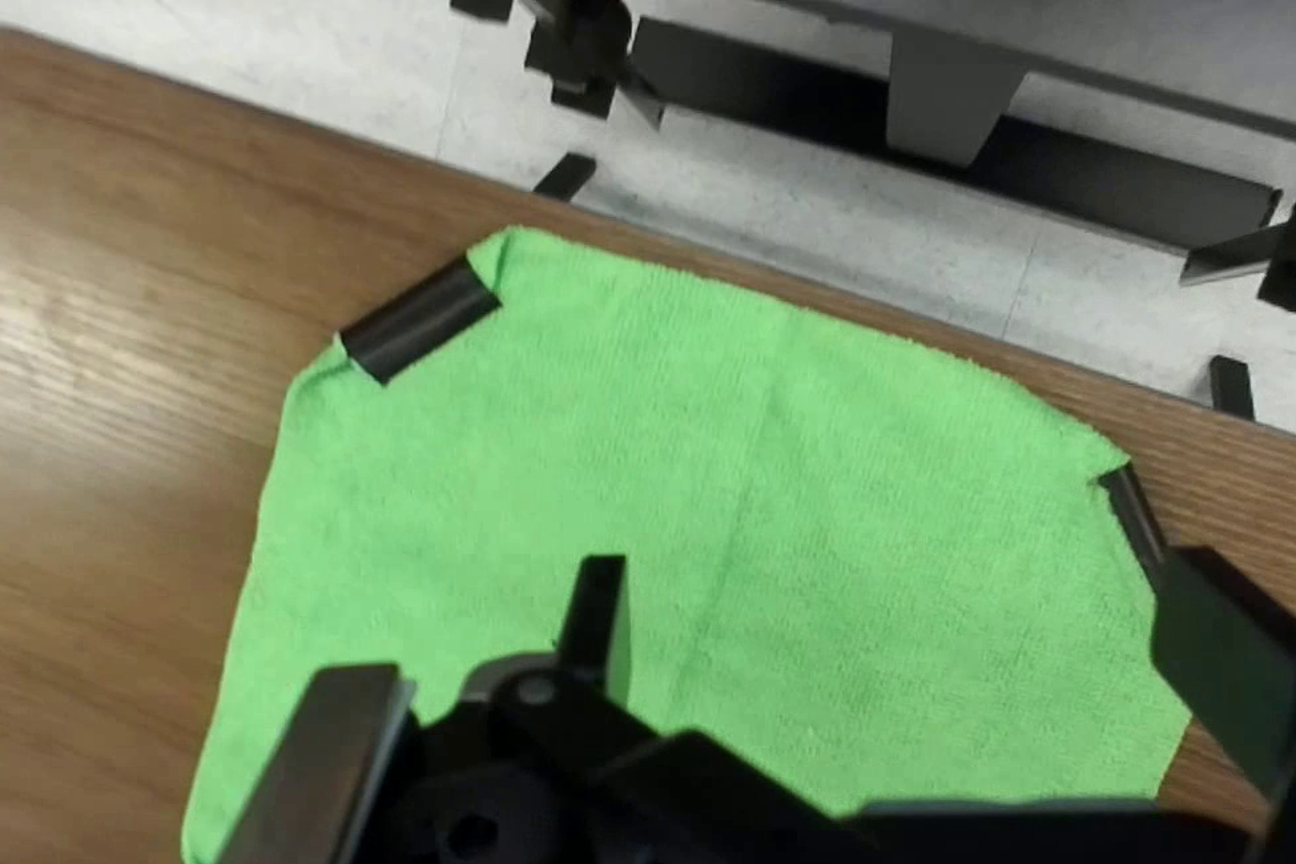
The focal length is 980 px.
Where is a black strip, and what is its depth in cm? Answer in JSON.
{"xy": [446, 301], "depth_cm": 30.3}
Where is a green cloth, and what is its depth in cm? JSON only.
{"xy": [889, 597], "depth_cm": 29.8}
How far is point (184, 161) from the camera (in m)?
0.315
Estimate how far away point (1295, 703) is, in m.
0.125
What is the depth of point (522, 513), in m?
0.313
